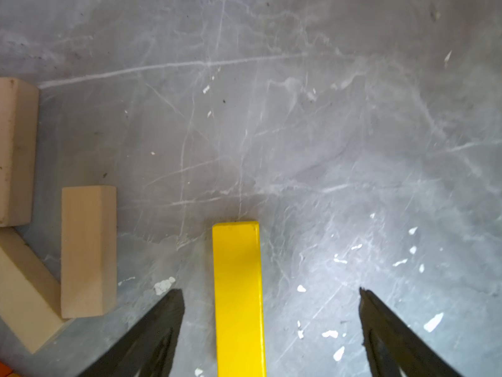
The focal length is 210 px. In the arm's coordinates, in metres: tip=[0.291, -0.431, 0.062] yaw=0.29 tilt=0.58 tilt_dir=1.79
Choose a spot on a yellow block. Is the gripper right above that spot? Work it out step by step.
Yellow block: pixel (236, 237)
Where the gripper would land: (263, 274)
Offset right in the image ≈ -0.017 m
Offset up in the image ≈ 0.022 m
Image right, in the arm's axes = (cos(yaw), sin(yaw)) = (cos(0.29), sin(0.29)) = (0.958, 0.286)
Image up, in the arm's axes = (-sin(yaw), cos(yaw)) = (-0.286, 0.958)
Move = offset right × image right + offset up × image up = -0.017 × (0.958, 0.286) + 0.022 × (-0.286, 0.958) = (-0.023, 0.016) m
Goal = tip + move = (0.291, -0.431) + (-0.023, 0.016) = (0.268, -0.415) m
Length of the move = √((-0.023)² + 0.016²) = 0.028 m
Lined up (within 0.02 m)? 0.028 ≥ 0.02, so no
